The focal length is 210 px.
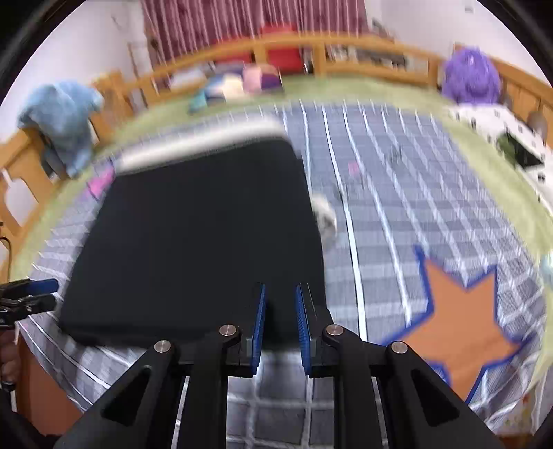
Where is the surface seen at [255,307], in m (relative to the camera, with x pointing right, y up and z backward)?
(-0.012, -0.034, -0.095)

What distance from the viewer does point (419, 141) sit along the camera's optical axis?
33.1 cm

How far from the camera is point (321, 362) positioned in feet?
0.215

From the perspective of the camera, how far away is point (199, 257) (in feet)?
0.574

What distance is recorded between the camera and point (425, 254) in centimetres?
19.3

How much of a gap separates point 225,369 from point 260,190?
0.174 m

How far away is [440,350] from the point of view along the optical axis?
12.8 centimetres

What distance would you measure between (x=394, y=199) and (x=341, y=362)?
249 mm

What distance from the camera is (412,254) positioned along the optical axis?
0.196 metres

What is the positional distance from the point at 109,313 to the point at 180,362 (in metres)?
0.171

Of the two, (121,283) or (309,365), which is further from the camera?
(121,283)

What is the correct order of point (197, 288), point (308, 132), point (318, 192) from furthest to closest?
1. point (308, 132)
2. point (318, 192)
3. point (197, 288)

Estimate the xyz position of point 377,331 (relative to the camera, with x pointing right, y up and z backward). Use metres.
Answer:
(0.081, -0.080, -0.153)

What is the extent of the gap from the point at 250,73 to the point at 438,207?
804 millimetres

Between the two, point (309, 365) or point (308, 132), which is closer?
point (309, 365)

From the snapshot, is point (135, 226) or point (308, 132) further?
point (308, 132)

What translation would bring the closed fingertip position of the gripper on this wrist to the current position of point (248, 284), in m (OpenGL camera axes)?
(-0.025, 0.000, -0.027)

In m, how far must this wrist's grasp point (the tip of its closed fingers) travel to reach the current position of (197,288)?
0.076

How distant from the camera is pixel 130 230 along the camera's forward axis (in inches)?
8.21

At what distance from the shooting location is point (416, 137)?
338 millimetres

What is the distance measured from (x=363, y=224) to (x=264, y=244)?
0.407 ft

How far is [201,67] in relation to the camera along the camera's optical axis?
146.4cm

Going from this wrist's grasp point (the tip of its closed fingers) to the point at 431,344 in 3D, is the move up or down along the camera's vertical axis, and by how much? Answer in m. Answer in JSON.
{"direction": "down", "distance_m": 0.059}

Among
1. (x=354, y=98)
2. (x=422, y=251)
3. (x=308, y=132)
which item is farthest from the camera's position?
(x=354, y=98)

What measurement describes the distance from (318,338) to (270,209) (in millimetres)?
138

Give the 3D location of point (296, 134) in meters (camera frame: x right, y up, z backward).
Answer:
(0.031, 0.200, -0.391)

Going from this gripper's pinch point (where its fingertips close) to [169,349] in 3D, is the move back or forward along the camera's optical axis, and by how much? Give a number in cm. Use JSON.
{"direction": "back", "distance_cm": 6.7}
